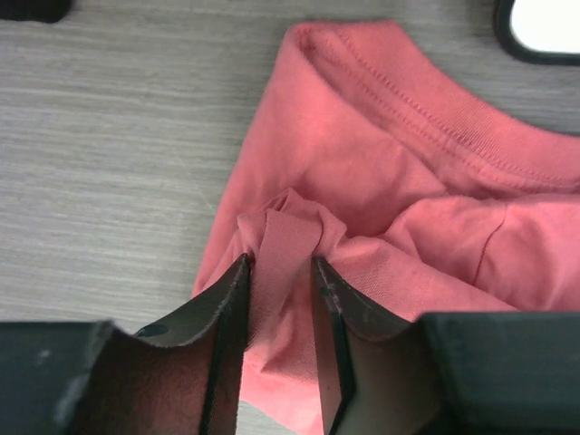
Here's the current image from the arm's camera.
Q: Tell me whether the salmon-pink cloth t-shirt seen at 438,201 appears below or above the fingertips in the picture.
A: above
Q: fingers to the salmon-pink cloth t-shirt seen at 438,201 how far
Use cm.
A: 7.8
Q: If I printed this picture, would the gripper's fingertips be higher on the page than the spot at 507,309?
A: yes
